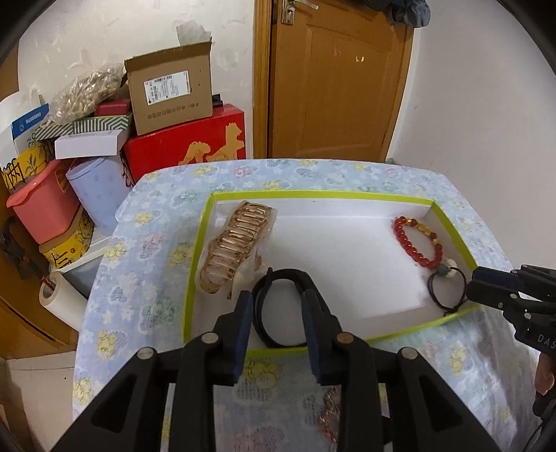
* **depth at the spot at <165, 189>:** 10.7 in
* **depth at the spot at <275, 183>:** 11.2 in
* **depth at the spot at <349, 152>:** 44.5 in
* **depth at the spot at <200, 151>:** 25.3 in
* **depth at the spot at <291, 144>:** 36.9 in
